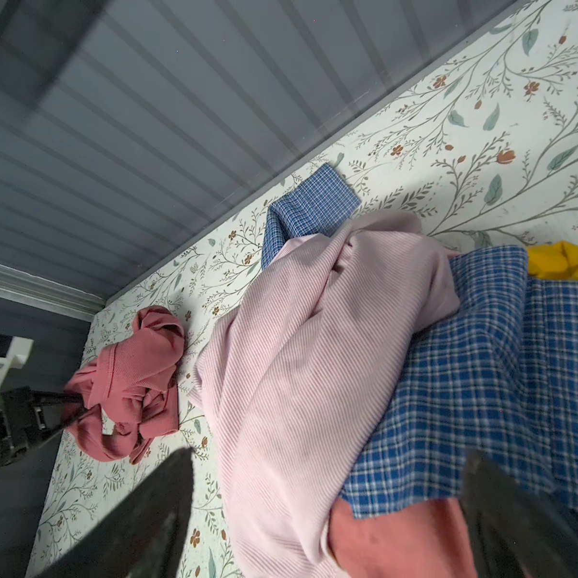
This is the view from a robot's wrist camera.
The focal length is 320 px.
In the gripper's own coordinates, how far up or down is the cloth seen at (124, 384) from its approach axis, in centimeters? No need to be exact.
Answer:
down 22
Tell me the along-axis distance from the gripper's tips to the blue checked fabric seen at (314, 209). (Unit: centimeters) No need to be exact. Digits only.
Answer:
37
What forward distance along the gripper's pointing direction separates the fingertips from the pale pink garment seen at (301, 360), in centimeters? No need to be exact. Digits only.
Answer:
8
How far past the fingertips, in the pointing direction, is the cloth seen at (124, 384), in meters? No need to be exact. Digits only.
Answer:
0.27
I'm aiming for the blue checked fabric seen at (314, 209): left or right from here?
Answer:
left
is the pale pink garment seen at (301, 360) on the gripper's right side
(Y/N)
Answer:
N
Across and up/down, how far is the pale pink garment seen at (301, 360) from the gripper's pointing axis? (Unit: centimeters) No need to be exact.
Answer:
left 1, down 3
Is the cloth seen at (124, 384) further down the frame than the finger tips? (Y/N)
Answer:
N
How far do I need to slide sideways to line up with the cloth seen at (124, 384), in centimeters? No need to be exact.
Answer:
left 26
